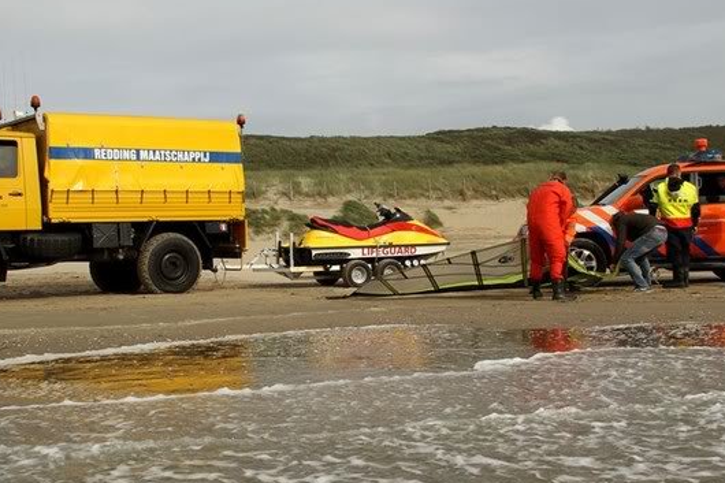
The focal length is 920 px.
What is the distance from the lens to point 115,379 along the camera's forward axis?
6764mm

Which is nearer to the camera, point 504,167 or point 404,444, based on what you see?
point 404,444

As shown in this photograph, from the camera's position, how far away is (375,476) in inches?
165

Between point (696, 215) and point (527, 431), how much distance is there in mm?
9096

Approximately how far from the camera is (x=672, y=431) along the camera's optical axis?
4977 millimetres

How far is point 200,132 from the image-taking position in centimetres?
1491

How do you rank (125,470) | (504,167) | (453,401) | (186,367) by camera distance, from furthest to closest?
(504,167) > (186,367) > (453,401) > (125,470)

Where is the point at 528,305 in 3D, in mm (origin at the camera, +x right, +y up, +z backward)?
(2095, -813, -11621)

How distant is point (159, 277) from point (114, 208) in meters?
1.29

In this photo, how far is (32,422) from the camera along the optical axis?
5.36 metres

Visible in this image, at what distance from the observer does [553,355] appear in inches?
301

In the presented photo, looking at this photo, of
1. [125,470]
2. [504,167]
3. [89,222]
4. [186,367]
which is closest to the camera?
[125,470]

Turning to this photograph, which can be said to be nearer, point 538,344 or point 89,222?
point 538,344

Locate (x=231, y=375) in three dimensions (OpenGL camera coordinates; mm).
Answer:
(-978, -1004, -6847)

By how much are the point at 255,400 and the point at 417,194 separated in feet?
96.9

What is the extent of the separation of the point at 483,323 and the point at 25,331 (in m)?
4.91

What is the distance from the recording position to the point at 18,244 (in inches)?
543

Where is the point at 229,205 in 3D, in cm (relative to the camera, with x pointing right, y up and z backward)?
(-221, 59, -1527)

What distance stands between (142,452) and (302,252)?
1040 cm

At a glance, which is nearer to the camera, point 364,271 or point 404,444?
point 404,444

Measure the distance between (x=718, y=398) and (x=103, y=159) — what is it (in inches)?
417

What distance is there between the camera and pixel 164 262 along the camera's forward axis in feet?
48.2

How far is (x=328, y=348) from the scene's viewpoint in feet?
27.0
